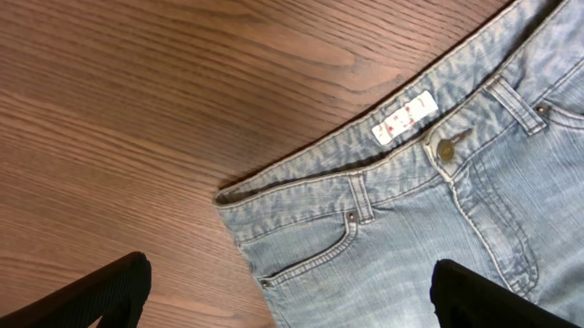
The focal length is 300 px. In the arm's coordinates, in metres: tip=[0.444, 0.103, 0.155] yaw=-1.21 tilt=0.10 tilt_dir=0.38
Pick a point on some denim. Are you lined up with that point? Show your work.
Denim: at (345, 220)
Spot straight below the gripper: (292, 138)
Gap right in the image ≈ 0.049 m
Gap up in the image ≈ -0.077 m
Image right, in the arm's axes = (cos(yaw), sin(yaw)) = (cos(-1.21), sin(-1.21)) = (0.353, -0.936)
Image up, in the arm's axes = (-sin(yaw), cos(yaw)) = (0.936, 0.353)
Move = gap right · image right + gap up · image up = 0.049 · (0.353, -0.936) + (-0.077) · (0.936, 0.353) = (-0.055, -0.073) m
Goal = tip + move = (0.444, 0.103) + (-0.055, -0.073) = (0.389, 0.030) m
Length of the move = √((-0.055)² + (-0.073)²) = 0.091 m
Lined up (within 0.02 m)? 0.091 ≥ 0.02, so no
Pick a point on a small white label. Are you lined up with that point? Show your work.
Small white label: at (416, 109)
Spot straight below the gripper: (292, 138)
Gap right in the image ≈ 0.098 m
Gap up in the image ≈ 0.026 m
Image right, in the arm's axes = (cos(yaw), sin(yaw)) = (cos(-1.21), sin(-1.21)) = (0.353, -0.936)
Image up, in the arm's axes = (-sin(yaw), cos(yaw)) = (0.936, 0.353)
Move = gap right · image right + gap up · image up = 0.098 · (0.353, -0.936) + 0.026 · (0.936, 0.353) = (0.059, -0.083) m
Goal = tip + move = (0.444, 0.103) + (0.059, -0.083) = (0.503, 0.020) m
Length of the move = √(0.059² + (-0.083)²) = 0.102 m
Lined up (within 0.02 m)? 0.102 ≥ 0.02, so no
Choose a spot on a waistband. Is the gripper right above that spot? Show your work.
Waistband: at (494, 76)
Spot straight below the gripper: (292, 138)
Gap right in the image ≈ 0.153 m
Gap up in the image ≈ 0.052 m
Image right, in the arm's axes = (cos(yaw), sin(yaw)) = (cos(-1.21), sin(-1.21)) = (0.353, -0.936)
Image up, in the arm's axes = (-sin(yaw), cos(yaw)) = (0.936, 0.353)
Move = gap right · image right + gap up · image up = 0.153 · (0.353, -0.936) + 0.052 · (0.936, 0.353) = (0.103, -0.125) m
Goal = tip + move = (0.444, 0.103) + (0.103, -0.125) = (0.547, -0.022) m
Length of the move = √(0.103² + (-0.125)²) = 0.162 m
Lined up (within 0.02 m)? 0.162 ≥ 0.02, so no
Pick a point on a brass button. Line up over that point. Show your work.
Brass button: at (444, 149)
Spot straight below the gripper: (292, 138)
Gap right in the image ≈ 0.128 m
Gap up in the image ≈ -0.008 m
Image right, in the arm's axes = (cos(yaw), sin(yaw)) = (cos(-1.21), sin(-1.21)) = (0.353, -0.936)
Image up, in the arm's axes = (-sin(yaw), cos(yaw)) = (0.936, 0.353)
Move = gap right · image right + gap up · image up = 0.128 · (0.353, -0.936) + (-0.008) · (0.936, 0.353) = (0.038, -0.123) m
Goal = tip + move = (0.444, 0.103) + (0.038, -0.123) = (0.482, -0.020) m
Length of the move = √(0.038² + (-0.123)²) = 0.129 m
Lined up before moving (within 0.02 m)? 0.129 ≥ 0.02, so no
